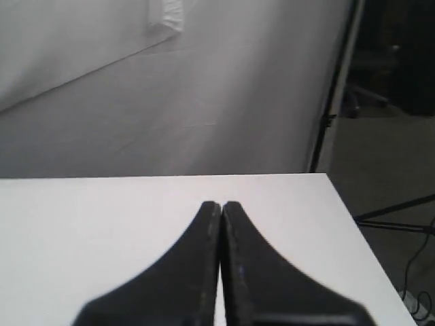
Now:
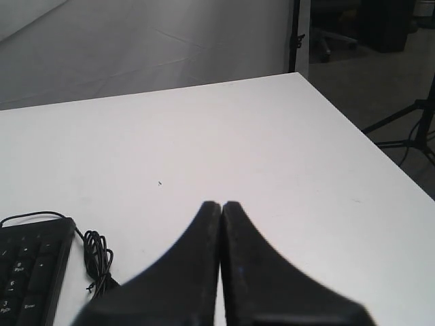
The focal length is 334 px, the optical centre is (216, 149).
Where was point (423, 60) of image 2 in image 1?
out of view
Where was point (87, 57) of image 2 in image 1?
[124, 112]
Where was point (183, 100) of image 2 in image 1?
[210, 191]
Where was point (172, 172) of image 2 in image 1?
hidden
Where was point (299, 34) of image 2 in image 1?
[331, 113]
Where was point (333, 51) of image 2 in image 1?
[362, 107]
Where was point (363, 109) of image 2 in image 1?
[387, 175]
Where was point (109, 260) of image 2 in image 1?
out of view
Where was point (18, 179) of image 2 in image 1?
[46, 271]
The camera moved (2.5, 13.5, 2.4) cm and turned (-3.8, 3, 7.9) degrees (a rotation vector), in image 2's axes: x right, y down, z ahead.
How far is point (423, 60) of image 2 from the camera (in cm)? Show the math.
In image 1: out of view, so can't triangulate
Estimated depth ≈ 268.1 cm
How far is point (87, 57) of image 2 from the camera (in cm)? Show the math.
In image 1: (124, 112)
Lens distortion: small
Corrected for the turn = (124, 112) rotated by (3.8, -3, -7.9) degrees = (98, 103)
Shift in y = 103 - 57 = 46 px
Pixels from centre = 103 - 149 = -46 px
Depth = (focal length × move down - pixels from centre × move ahead) / shift = (334 × 13.5 - (-46) × 2.4) / 46 = (4509 - (-110.4)) / 46 = 4619.4 / 46 = 100.4 cm
